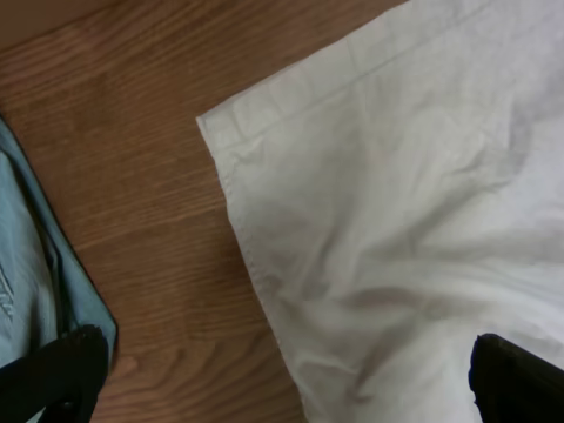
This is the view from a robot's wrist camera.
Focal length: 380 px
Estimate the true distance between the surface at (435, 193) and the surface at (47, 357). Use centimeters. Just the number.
21.9
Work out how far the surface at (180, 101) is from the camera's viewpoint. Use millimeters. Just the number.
273
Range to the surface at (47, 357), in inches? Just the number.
3.0
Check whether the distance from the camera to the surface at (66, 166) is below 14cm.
No.
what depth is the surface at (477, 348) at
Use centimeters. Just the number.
9.3
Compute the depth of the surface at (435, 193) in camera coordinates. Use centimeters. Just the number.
23.6
